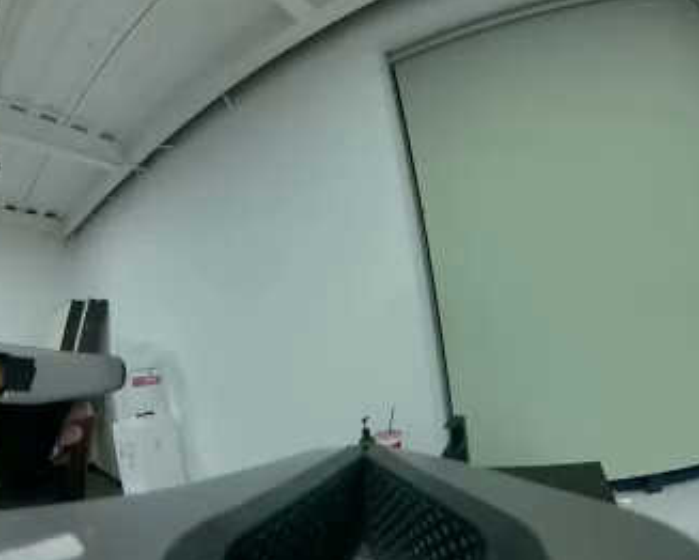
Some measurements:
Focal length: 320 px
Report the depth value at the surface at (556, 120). 1.0 meters
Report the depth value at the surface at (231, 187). 1.6 meters
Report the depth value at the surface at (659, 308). 0.8 meters
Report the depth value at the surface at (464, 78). 1.2 meters
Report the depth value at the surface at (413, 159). 1.3 meters
